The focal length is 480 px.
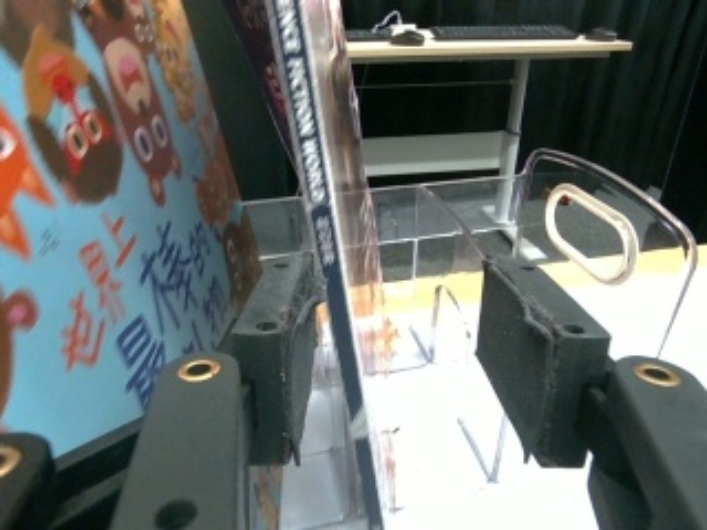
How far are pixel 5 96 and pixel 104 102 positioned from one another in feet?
0.137

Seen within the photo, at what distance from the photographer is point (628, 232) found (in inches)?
9.67

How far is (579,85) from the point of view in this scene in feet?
6.767

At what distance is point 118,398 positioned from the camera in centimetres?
12.1

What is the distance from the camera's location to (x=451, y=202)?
1.059 feet

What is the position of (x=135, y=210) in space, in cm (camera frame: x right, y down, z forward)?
(-6.8, -1.7, 14.9)

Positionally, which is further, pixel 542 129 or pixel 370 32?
pixel 542 129

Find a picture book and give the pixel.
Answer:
(321,221)

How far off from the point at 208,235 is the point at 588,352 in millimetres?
178

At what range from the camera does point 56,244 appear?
109 mm

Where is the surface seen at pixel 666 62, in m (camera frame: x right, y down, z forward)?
(1.376, -0.890, 2.091)

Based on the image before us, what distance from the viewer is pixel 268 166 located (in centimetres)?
160.6

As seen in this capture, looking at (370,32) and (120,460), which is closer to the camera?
(120,460)

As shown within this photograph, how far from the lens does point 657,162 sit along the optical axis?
233.8 centimetres

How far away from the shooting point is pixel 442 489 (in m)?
0.262

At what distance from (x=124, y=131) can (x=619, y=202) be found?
9.26 inches

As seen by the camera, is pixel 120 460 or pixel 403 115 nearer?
pixel 120 460

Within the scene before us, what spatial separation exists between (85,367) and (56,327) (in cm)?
1.3
